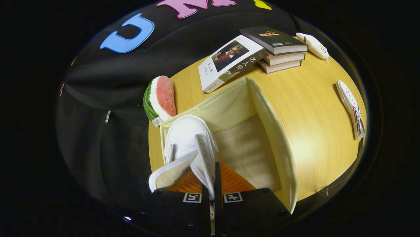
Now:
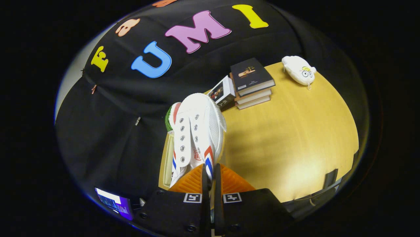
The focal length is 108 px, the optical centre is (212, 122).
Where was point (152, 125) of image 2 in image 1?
[127, 117]
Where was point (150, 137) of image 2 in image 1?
[127, 135]
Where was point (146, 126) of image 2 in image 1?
[120, 120]
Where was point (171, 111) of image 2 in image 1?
[152, 88]
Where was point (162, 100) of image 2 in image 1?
[137, 81]
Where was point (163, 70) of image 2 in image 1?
[140, 40]
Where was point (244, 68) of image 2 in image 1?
[262, 31]
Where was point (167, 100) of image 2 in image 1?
[143, 80]
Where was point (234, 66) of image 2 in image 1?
[245, 29]
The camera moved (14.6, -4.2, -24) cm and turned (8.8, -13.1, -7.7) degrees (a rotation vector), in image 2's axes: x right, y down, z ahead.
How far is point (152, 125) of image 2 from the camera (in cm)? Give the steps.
In image 1: (127, 117)
Lens distortion: too large to triangulate
Depth by eye ~ 111.4 cm
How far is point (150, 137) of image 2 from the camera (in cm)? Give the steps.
In image 1: (127, 135)
Lens distortion: too large to triangulate
Depth by eye ~ 103.9 cm
